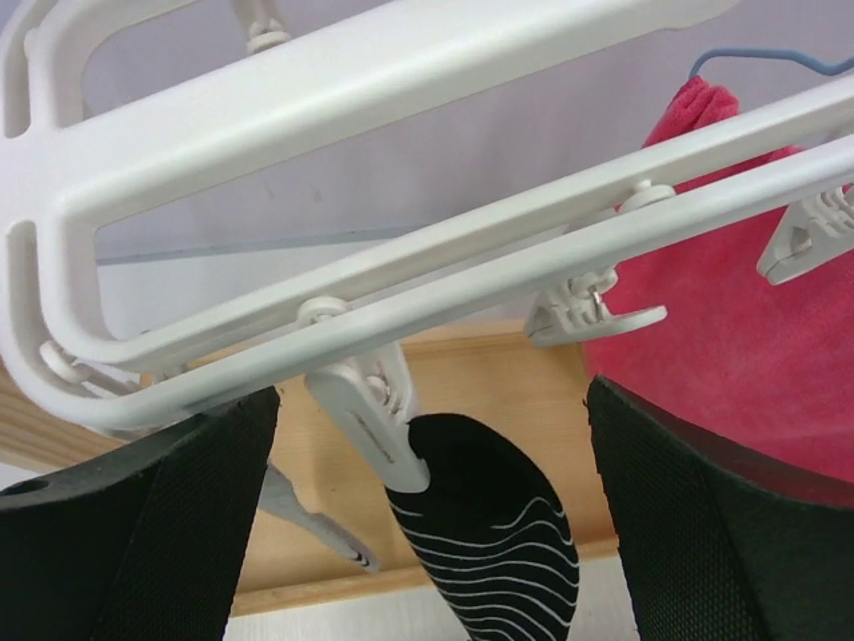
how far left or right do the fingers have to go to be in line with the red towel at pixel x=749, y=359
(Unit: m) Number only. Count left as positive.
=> -0.213
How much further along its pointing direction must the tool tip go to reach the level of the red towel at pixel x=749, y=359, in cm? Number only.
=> 12.2
